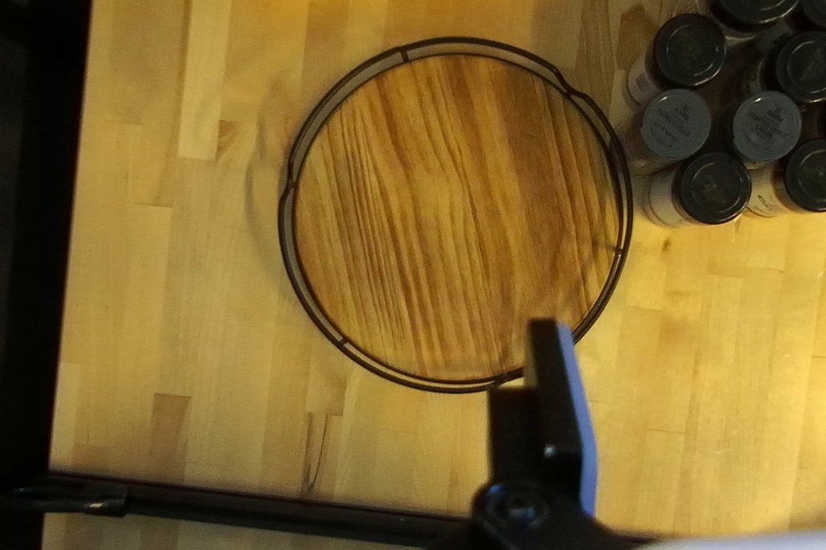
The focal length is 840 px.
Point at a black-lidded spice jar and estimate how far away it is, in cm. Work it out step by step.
Pixel: (679, 63)
Opposite edges: (663, 24), (682, 87)
Apparent size = sqrt((682 - 663)^2 + (87 - 24)^2) = 66 px
Real size ≈ 4.0 cm
Depth = focal length * real size / apparent size = 840 * 4.0 / 66 = 50.9 cm
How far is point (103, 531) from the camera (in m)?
0.63
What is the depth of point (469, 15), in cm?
60.4
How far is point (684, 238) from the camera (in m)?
0.61
